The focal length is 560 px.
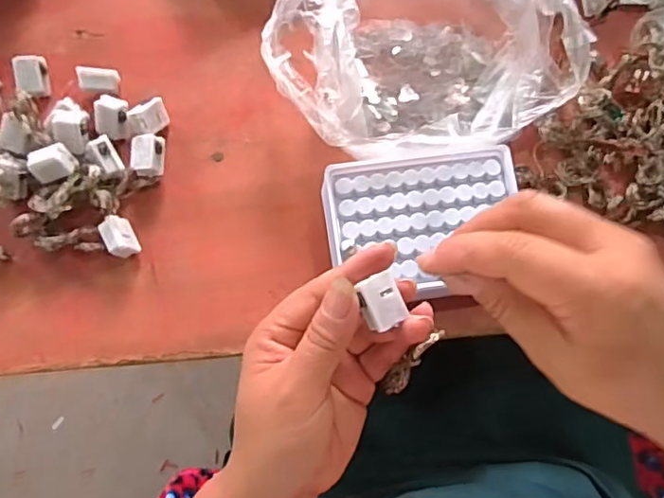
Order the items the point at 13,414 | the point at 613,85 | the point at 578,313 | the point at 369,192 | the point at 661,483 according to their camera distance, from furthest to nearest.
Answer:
1. the point at 13,414
2. the point at 613,85
3. the point at 369,192
4. the point at 661,483
5. the point at 578,313

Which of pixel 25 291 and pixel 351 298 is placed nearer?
pixel 351 298

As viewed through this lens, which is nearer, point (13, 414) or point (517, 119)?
point (517, 119)

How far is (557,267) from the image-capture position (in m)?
0.205

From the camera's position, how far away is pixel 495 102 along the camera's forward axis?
16.56 inches

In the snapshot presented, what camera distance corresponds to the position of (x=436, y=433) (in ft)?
1.576

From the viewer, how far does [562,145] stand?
1.385 feet

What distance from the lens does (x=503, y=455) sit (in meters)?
0.429

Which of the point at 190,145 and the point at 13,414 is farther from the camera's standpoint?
the point at 13,414

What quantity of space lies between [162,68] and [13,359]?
0.237m

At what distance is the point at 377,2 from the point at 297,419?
33.8 centimetres

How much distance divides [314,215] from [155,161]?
0.383 feet

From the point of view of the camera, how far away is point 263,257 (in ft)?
1.359

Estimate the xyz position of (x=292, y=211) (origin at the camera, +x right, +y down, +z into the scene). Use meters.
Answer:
(-0.028, -0.026, 0.422)

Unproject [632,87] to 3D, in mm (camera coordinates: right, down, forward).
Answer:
(228, -121, 419)

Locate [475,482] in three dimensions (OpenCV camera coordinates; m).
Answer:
(0.104, 0.169, 0.384)

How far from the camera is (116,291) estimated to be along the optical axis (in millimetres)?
411

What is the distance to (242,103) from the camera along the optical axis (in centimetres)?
44.8

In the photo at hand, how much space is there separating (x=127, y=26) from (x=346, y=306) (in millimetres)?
324

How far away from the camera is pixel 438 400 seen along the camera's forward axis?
48.6 cm

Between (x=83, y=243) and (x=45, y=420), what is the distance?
0.620 metres

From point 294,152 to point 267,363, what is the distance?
0.198m

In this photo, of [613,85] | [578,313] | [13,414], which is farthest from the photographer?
[13,414]
